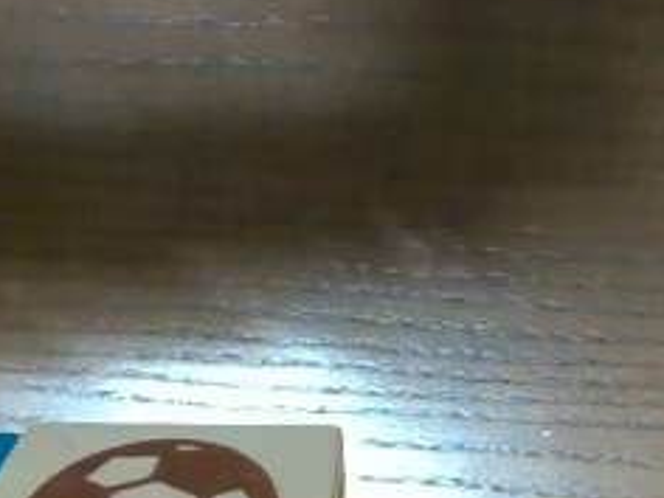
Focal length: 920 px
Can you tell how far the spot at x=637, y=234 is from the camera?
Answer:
0.131 m
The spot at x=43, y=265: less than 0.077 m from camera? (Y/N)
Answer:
N
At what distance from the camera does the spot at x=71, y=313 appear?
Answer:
0.142 m
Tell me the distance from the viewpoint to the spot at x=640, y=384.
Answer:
0.134 m
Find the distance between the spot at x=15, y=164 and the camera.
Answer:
0.140 m
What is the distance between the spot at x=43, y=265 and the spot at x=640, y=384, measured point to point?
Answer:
0.092 m
